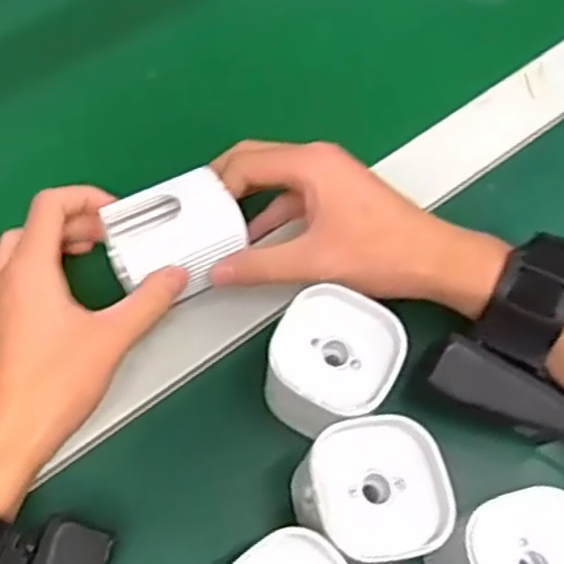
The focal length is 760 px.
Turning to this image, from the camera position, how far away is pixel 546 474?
0.405 meters

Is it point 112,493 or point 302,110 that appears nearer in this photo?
point 112,493

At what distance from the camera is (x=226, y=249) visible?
386 millimetres

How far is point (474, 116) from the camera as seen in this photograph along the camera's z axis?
19.45 inches

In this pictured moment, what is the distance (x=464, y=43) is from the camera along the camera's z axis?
0.676 metres

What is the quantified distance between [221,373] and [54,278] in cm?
11.8

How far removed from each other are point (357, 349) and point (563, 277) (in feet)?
0.343

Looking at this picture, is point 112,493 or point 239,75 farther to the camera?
point 239,75

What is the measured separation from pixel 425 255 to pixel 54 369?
0.187 meters

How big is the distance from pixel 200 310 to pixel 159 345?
3.1 centimetres

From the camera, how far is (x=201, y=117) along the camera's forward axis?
0.695m

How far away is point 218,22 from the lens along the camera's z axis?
2.219ft

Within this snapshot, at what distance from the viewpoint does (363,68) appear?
2.219ft

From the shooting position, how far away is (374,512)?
0.334 m

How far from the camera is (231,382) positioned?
0.427m

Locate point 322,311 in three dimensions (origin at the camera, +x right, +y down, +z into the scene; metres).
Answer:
(0.017, 0.012, 0.359)

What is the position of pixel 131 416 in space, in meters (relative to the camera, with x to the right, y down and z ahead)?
(-0.077, 0.067, 0.387)

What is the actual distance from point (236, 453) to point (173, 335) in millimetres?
71

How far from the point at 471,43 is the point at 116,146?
1.096ft

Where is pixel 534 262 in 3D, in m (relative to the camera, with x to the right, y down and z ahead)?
(0.118, -0.011, 0.381)
